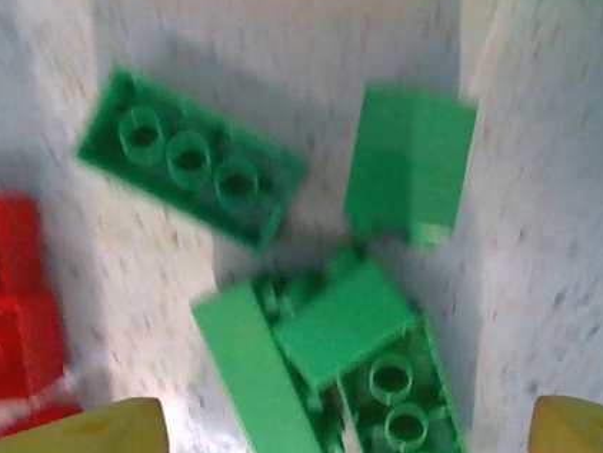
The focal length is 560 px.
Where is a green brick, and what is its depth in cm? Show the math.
Position in the image: (415, 133)
Edges: (396, 233), (422, 91)
Apparent span = sqrt((422 - 396)**2 + (233 - 91)**2) = 144 px
Physical span ~ 4.0 cm
Depth = focal length * physical span / apparent span = 560 * 4.0 / 144 = 15.6 cm
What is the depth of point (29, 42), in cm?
18.7
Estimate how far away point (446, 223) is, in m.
0.156
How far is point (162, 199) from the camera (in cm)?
16.6
